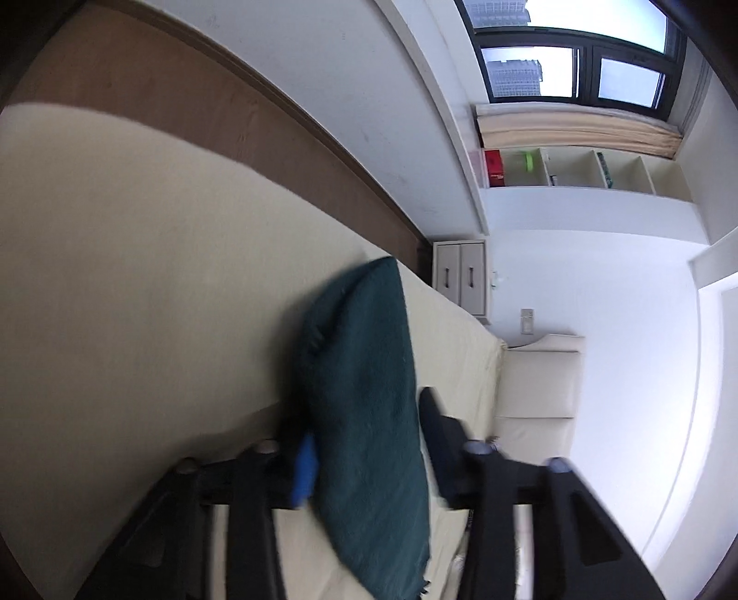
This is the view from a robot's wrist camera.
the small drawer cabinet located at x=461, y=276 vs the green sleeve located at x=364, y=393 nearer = green sleeve
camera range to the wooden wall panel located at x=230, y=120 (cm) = 70.4
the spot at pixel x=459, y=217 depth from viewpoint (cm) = 174.1
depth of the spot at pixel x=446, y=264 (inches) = 80.5
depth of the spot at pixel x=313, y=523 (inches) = 4.8
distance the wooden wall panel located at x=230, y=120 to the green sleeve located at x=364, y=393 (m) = 1.033
